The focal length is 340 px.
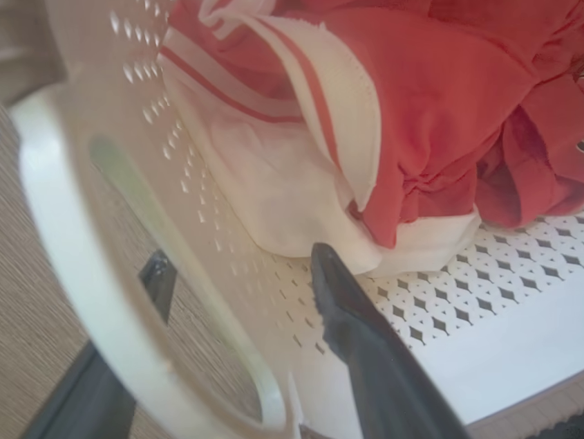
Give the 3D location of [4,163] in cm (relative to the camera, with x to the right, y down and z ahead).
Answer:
(-18.3, -3.6, 19.3)

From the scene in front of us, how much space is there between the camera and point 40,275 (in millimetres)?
224

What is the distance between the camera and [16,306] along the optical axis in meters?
0.227

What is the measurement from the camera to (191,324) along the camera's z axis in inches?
10.36

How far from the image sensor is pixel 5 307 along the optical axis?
0.736ft

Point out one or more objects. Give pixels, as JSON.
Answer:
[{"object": "white handle", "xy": [89, 263]}]

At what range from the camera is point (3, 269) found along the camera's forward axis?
0.214m

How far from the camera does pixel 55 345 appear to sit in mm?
247

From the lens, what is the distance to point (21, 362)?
24.4cm

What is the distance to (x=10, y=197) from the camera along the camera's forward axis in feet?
0.657
